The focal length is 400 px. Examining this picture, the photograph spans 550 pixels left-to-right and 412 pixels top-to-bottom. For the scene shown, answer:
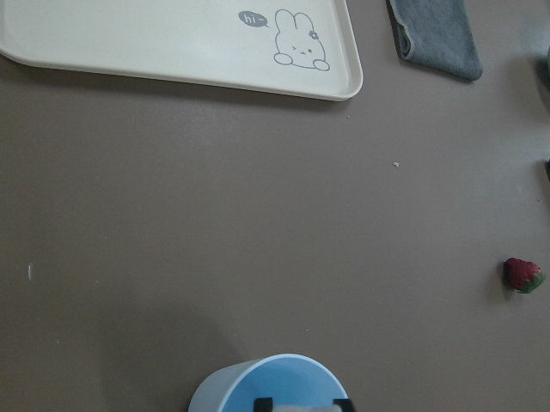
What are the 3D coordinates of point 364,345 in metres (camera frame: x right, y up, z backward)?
(0.071, -0.109, -0.315)

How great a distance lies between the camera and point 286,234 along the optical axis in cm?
31.4

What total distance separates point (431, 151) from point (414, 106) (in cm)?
5.3

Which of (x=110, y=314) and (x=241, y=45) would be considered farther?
(x=241, y=45)

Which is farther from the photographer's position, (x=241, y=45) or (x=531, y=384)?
(x=531, y=384)

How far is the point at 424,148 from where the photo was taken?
0.41 meters

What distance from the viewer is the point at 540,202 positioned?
1.557ft

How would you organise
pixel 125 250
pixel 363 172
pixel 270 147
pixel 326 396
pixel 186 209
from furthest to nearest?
pixel 363 172 → pixel 270 147 → pixel 186 209 → pixel 125 250 → pixel 326 396

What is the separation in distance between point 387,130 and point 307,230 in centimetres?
14.8

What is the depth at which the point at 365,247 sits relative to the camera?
0.34 meters

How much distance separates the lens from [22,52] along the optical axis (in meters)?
0.26

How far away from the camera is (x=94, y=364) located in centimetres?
23.3

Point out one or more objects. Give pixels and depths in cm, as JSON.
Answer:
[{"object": "strawberry", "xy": [522, 275], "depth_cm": 39.3}]

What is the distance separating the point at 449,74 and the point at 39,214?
446 millimetres

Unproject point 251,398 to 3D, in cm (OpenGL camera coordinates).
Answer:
(-1.5, -12.1, -25.3)

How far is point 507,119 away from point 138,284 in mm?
474

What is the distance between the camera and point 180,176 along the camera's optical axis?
28.9cm

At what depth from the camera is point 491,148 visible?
463 mm
